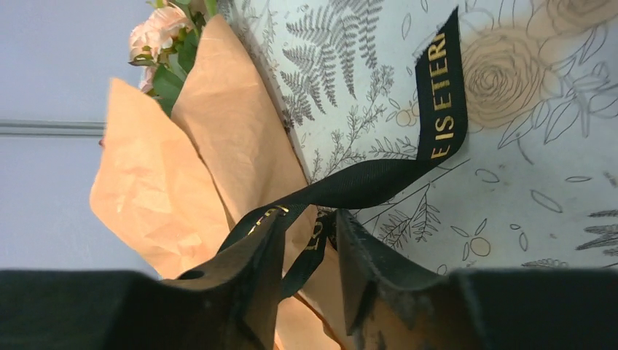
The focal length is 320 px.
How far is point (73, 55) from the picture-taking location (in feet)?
2.017

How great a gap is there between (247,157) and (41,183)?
2.507 feet

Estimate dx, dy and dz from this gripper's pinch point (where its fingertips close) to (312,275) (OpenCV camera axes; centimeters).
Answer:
(0.1, 3.6, 2.5)

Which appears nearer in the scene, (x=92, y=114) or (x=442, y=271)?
(x=442, y=271)

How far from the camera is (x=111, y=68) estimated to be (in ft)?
2.192

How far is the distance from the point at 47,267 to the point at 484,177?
850 millimetres

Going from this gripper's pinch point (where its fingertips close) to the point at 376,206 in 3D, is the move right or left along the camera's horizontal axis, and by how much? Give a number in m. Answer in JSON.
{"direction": "right", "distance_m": 0.040}

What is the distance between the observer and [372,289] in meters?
0.078

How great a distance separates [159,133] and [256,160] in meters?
0.100

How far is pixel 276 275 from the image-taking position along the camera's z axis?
0.139m

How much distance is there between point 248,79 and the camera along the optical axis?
0.262 meters

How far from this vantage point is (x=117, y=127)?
272mm

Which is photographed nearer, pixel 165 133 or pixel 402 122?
pixel 402 122

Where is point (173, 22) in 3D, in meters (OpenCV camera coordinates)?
(-0.155, -0.173, 0.348)

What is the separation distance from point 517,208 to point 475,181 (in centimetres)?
2.1

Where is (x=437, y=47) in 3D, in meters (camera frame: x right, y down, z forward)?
(0.063, -0.066, 0.158)

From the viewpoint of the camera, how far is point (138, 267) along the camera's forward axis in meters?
0.759

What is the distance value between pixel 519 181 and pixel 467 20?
78mm

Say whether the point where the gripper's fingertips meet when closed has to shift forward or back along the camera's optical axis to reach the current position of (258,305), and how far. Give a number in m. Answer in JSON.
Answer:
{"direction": "back", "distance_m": 0.052}

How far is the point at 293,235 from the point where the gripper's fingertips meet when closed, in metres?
0.039

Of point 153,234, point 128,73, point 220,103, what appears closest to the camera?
point 220,103

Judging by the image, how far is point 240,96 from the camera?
0.254 meters

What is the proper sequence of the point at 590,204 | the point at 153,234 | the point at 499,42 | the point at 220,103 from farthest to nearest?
1. the point at 153,234
2. the point at 220,103
3. the point at 499,42
4. the point at 590,204

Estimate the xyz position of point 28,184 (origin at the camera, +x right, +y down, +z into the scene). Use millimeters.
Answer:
(-642, 14, 704)

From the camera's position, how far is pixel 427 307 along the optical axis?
0.152ft

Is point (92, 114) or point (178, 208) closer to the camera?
point (178, 208)

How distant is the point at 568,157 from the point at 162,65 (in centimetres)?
35.4
